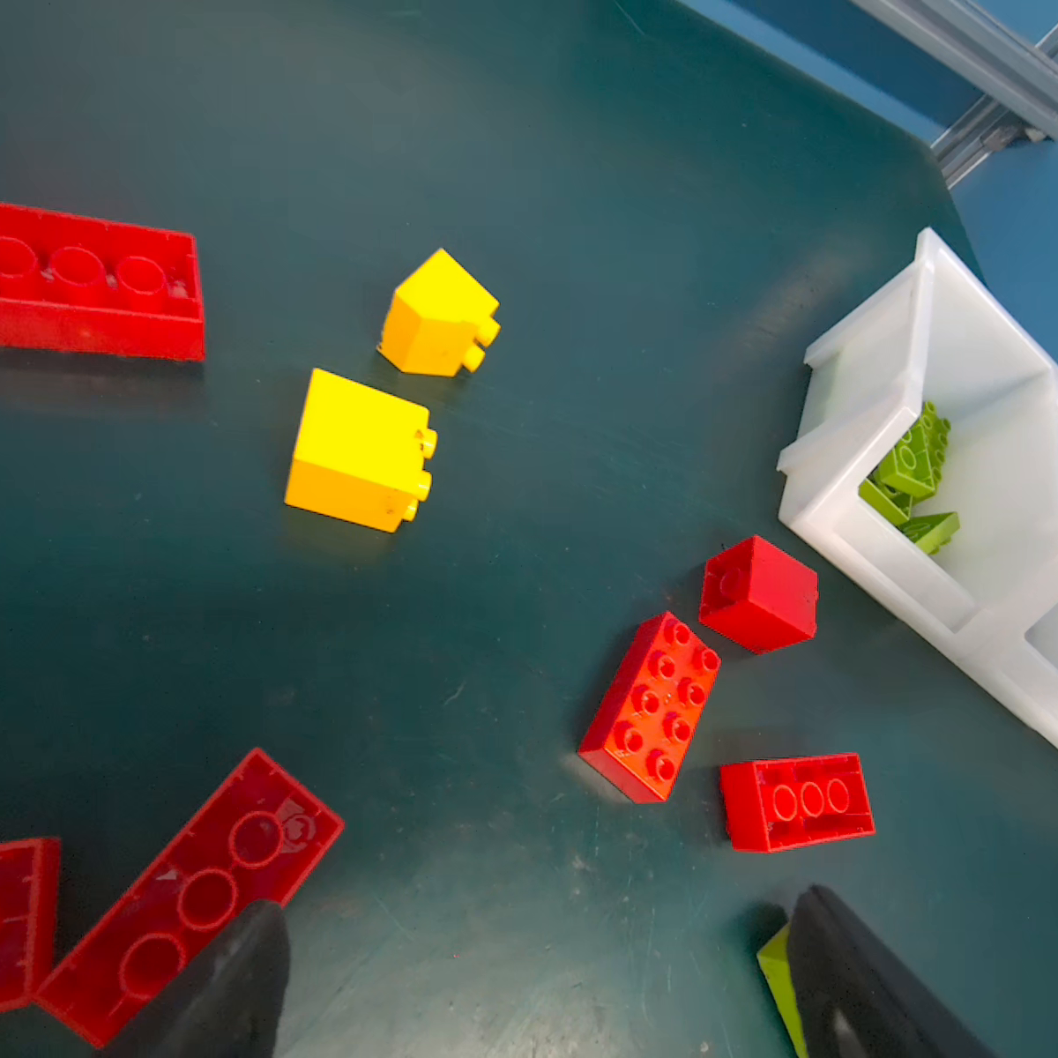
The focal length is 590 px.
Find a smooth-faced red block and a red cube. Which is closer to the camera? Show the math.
Smooth-faced red block: at (40, 280), depth ≈ 17.1 cm
Red cube: at (763, 589), depth ≈ 25.0 cm
Compare the depths: 17.1 < 25.0
Answer: smooth-faced red block
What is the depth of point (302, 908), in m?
0.172
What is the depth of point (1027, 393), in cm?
34.1
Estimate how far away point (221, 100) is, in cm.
23.9
